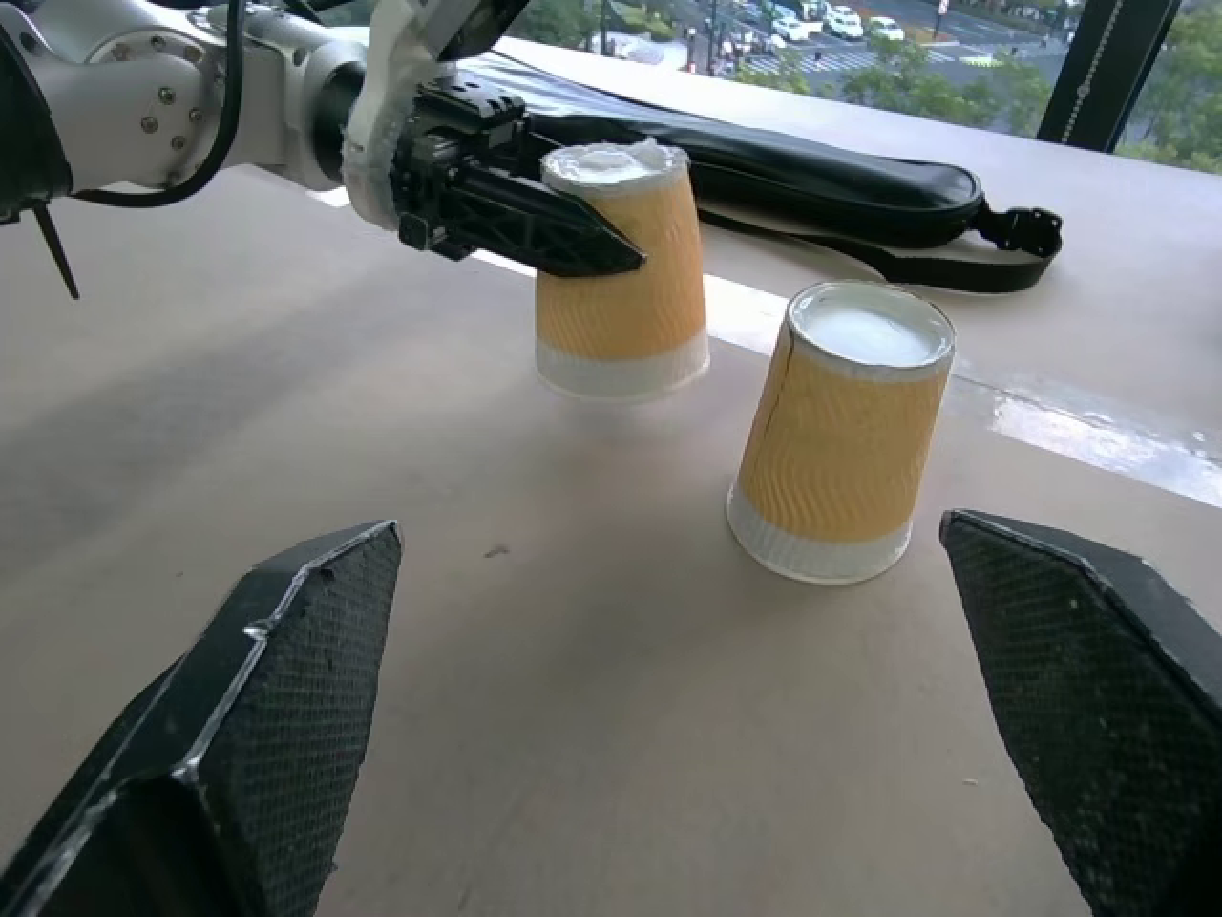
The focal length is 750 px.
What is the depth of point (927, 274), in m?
0.422
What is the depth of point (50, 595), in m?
0.259
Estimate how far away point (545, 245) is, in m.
0.284
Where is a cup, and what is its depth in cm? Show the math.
Position in the image: (825, 488)
Endpoints: (804, 579), (875, 283)
Span in pixels = √((875 - 804)² + (579 - 283)²) = 304 px
Real span ≈ 10.5 cm
Depth = focal length × real span / span in pixels = 750 × 10.5 / 304 = 25.9 cm
